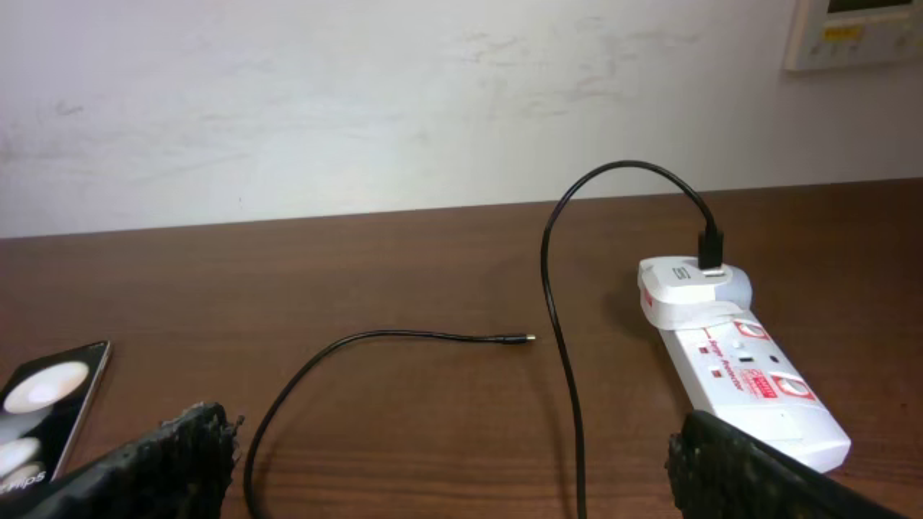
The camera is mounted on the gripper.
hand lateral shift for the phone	Left 13 in
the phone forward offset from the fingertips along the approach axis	8 in
